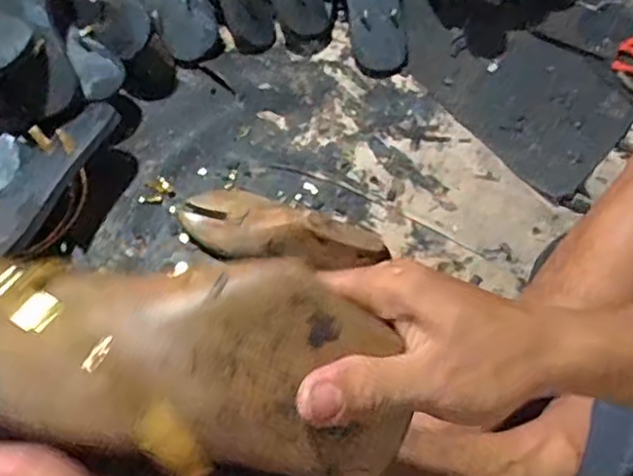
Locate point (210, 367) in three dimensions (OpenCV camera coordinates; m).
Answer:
(-0.042, 0.051, 0.264)

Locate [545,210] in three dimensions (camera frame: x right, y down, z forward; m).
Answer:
(0.254, -0.031, 0.713)

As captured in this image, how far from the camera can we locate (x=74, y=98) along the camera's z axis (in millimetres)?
690

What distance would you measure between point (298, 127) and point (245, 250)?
0.189m

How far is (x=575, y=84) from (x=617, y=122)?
0.069 m

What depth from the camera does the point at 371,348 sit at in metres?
0.291

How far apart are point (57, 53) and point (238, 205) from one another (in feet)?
0.845

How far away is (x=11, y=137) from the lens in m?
0.686

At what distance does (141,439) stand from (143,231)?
483mm

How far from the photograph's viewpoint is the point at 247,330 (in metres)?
0.270

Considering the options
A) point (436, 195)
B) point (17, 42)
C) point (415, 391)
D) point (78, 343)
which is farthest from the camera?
point (436, 195)

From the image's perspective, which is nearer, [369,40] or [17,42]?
[17,42]

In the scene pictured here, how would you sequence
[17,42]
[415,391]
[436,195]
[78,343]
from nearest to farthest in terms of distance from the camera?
[78,343]
[415,391]
[17,42]
[436,195]

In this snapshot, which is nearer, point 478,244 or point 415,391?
point 415,391

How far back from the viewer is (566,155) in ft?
2.482

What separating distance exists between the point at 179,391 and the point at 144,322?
0.030 metres

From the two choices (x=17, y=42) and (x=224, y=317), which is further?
(x=17, y=42)

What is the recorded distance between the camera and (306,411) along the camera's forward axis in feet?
0.888

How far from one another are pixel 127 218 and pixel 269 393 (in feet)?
1.584

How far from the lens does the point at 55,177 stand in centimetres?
65.8

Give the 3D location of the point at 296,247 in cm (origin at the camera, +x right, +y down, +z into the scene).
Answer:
(-2.1, 0.9, 65.4)

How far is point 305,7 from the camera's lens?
798 millimetres

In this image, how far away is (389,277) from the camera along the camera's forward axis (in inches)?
12.07
